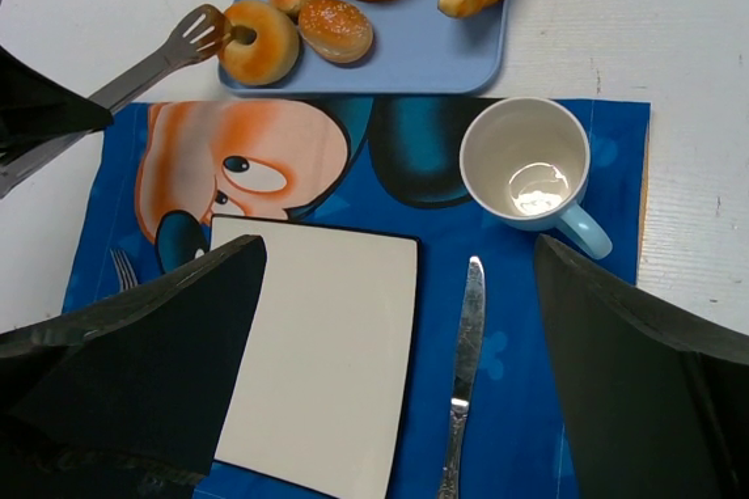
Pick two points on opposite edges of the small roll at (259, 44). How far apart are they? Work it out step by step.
Physical span ≈ 8.0 cm
Edge pixels: (252, 84), (267, 4)
Span in pixels = √((267 - 252)² + (84 - 4)²) = 81 px
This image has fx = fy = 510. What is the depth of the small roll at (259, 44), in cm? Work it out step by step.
Depth = focal length · physical span / span in pixels = 510 · 8.0 / 81 = 50.4 cm
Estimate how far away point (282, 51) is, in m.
0.504
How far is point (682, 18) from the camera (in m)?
0.415
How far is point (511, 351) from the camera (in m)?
0.394
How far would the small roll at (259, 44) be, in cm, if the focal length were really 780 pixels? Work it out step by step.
Depth = focal length · physical span / span in pixels = 780 · 8.0 / 81 = 77.0 cm
